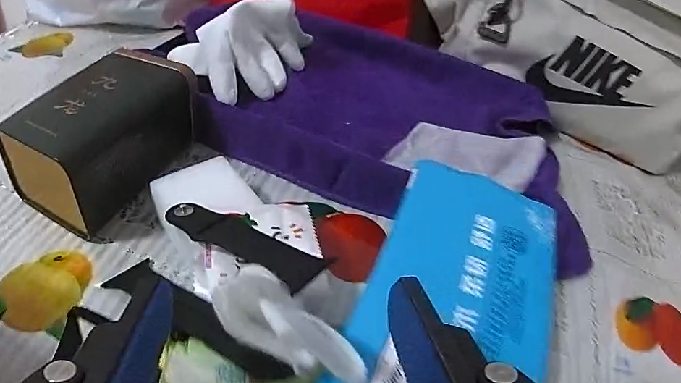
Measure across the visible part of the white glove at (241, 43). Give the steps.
Actual size ≈ 8.2 cm
Edges: (221, 14), (277, 92)
Apparent size = √((277 − 221)² + (92 − 14)²) = 96 px
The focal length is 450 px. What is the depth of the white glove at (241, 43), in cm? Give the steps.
Distance = focal length × actual size ÷ apparent size = 450 × 8.2 ÷ 96 = 38.4 cm
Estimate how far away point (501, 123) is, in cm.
33.6
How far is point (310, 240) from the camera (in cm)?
22.2
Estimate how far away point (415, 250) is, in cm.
19.0
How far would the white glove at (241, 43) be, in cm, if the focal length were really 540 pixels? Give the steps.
Distance = focal length × actual size ÷ apparent size = 540 × 8.2 ÷ 96 = 46.1 cm
